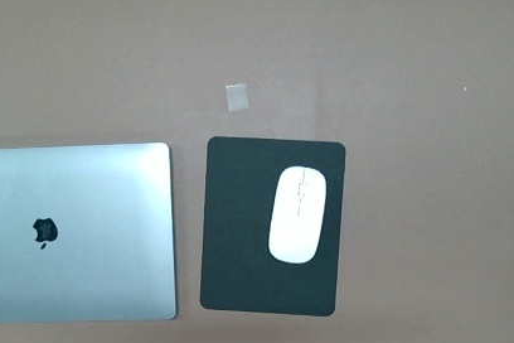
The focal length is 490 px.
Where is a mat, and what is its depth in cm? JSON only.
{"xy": [241, 242], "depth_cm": 59.1}
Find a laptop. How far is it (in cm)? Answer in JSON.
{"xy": [48, 232], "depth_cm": 59.0}
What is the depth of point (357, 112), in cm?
57.4
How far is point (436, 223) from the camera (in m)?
0.58
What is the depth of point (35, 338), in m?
0.61
